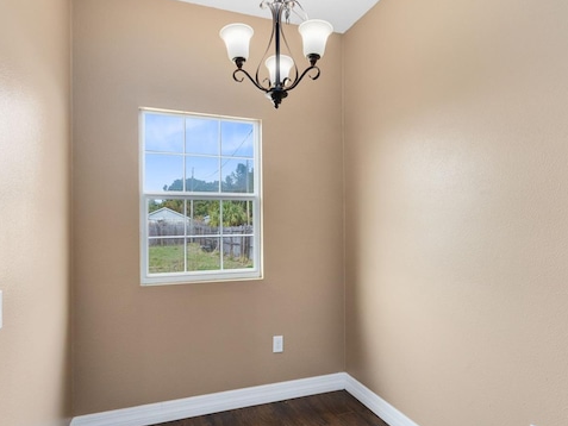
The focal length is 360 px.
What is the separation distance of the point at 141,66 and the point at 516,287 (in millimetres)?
2574

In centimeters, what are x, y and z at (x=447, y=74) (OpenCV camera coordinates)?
(91, -78, 211)

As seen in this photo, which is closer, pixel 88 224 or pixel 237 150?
pixel 88 224

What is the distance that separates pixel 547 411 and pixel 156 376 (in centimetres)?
219

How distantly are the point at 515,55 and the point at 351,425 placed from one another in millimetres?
2355

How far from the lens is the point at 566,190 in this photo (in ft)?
5.01

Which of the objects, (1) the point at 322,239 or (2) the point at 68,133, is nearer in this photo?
(2) the point at 68,133

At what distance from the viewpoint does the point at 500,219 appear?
178 cm

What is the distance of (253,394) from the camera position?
265cm

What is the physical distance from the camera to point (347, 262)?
2.99m

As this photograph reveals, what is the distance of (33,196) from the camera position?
1.51m

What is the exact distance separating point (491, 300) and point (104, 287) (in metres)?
2.27

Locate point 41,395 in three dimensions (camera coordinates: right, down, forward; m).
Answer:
(-1.12, 0.84, 1.55)

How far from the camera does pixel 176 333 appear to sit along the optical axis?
8.11 ft

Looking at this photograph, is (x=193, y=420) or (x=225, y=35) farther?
(x=193, y=420)

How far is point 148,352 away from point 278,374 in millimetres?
1005

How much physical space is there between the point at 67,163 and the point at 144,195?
1.70 feet

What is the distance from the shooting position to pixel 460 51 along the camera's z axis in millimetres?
2034

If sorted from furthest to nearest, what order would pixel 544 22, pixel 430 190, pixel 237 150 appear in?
1. pixel 237 150
2. pixel 430 190
3. pixel 544 22

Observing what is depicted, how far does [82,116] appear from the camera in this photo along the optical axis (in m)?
2.29

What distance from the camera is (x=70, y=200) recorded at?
223 cm

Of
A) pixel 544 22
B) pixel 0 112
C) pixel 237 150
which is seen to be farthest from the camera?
pixel 237 150

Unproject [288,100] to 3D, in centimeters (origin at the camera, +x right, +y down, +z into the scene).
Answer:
(3, -88, 286)
